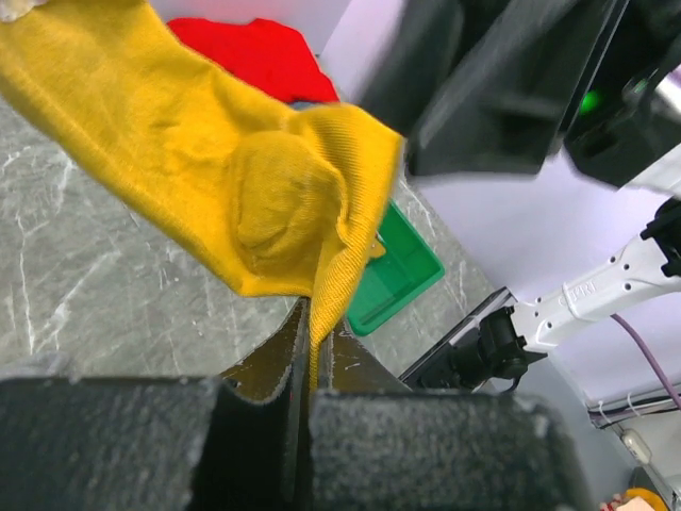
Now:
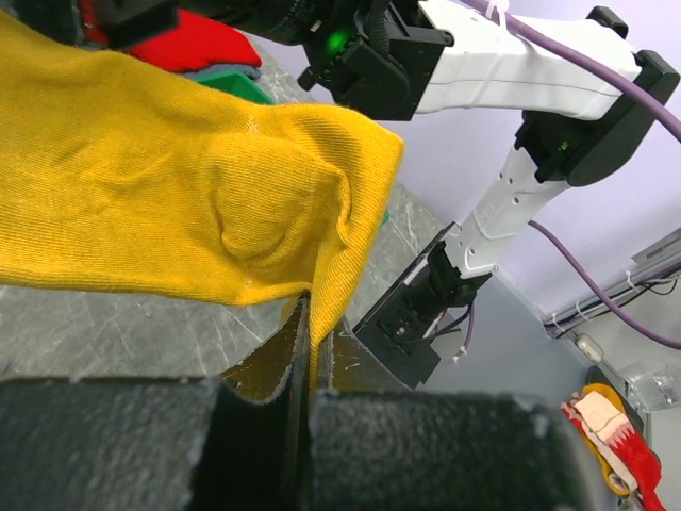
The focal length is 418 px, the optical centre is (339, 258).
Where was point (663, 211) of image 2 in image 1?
out of view
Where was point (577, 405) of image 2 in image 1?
[618, 508]
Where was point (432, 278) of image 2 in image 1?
[482, 343]
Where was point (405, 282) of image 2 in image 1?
[450, 342]
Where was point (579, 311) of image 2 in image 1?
[630, 404]
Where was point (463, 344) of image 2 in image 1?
hidden
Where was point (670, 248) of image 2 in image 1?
out of view
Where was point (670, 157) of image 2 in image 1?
out of view
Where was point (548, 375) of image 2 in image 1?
[588, 468]
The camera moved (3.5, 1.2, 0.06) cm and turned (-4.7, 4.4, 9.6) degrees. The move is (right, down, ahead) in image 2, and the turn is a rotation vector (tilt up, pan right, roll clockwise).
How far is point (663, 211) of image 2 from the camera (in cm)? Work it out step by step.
Same point in image 1: out of view, so can't triangulate
Depth ≈ 69.3 cm
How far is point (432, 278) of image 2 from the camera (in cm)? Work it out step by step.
Same point in image 1: (482, 343)
Lens distortion: small
Corrected for the turn = (482, 343) rotated by (4.7, -4.4, -9.6) degrees = (455, 285)
Disparity in x = 455 - 432 = 23 px
Pixels from centre = 455 - 339 = 116 px
Depth = (focal length * move right - pixels from centre * move ahead) / disparity = (418 * 3.5 - 116 * 0.06) / 23 = (1463 - 6.96) / 23 = 1456.04 / 23 = 63.3 cm
